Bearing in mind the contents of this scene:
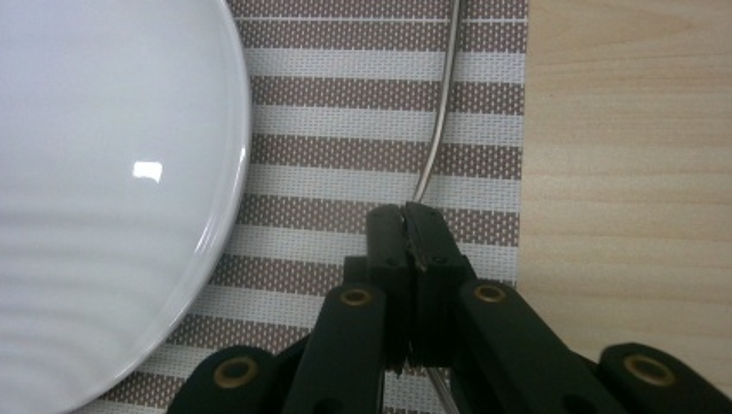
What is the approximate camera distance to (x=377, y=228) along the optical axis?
0.299 feet

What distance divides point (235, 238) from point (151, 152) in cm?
4.6

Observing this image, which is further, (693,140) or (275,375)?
(693,140)

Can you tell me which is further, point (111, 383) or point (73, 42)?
point (73, 42)

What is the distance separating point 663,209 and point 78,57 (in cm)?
22.0

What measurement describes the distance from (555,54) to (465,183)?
2.20 inches

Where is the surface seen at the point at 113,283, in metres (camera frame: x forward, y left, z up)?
(0.135, 0.092, -0.028)

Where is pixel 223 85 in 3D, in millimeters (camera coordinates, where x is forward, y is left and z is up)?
(129, 49, 42)

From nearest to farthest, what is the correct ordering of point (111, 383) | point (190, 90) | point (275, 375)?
point (275, 375)
point (111, 383)
point (190, 90)

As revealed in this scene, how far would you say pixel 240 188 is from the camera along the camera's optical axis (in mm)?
119

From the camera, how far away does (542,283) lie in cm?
12.3

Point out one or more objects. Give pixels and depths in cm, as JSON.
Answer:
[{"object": "utensil", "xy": [441, 111], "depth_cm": 13.1}, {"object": "striped placemat", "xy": [346, 104], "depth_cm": 13.7}, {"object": "white plate", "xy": [104, 173], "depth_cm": 14.0}]

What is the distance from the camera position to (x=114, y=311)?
0.13m

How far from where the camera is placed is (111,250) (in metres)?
0.14

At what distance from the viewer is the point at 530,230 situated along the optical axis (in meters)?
0.12

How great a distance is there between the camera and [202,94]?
134mm

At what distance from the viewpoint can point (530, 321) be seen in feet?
0.20
